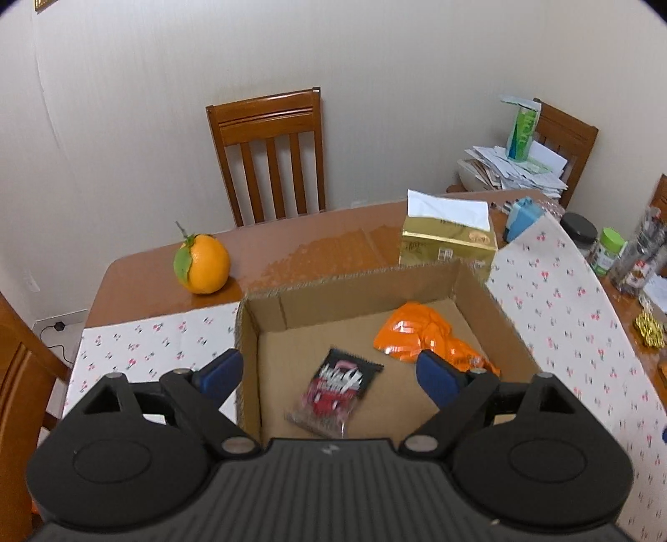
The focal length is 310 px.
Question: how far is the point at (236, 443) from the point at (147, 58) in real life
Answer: Between the point at (147, 58) and the point at (236, 443), the distance is 45.9 inches.

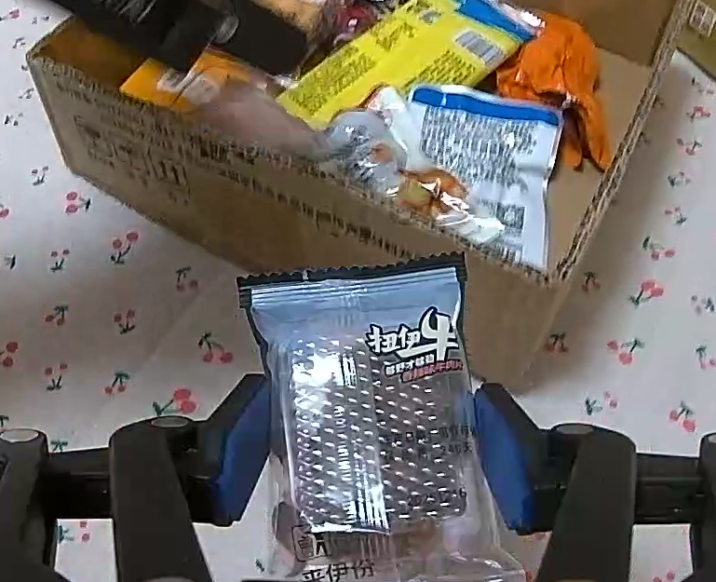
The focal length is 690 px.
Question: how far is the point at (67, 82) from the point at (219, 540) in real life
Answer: Between the point at (219, 540) and the point at (67, 82), the distance is 7.7 inches.

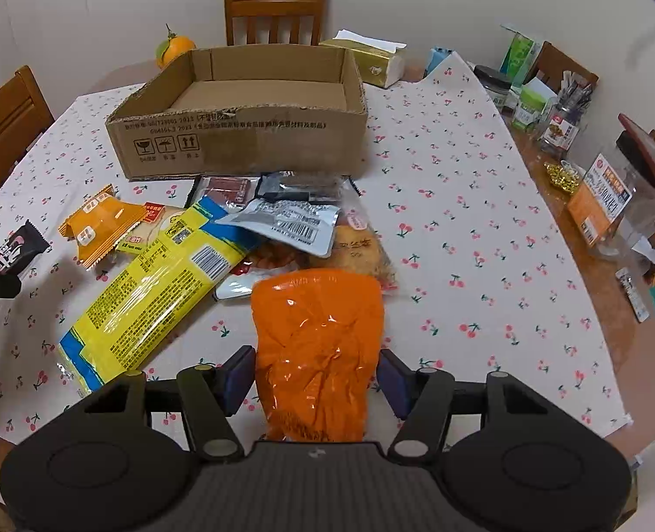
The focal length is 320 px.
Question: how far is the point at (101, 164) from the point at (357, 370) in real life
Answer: Between the point at (357, 370) and the point at (101, 164), the distance is 15.2 inches.

